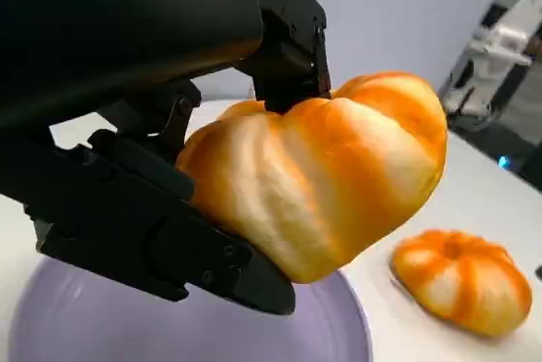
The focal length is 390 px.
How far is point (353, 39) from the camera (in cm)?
55.7
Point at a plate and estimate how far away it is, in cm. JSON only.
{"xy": [98, 334], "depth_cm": 20.8}
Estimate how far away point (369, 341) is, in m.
0.220
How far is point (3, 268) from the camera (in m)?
0.232
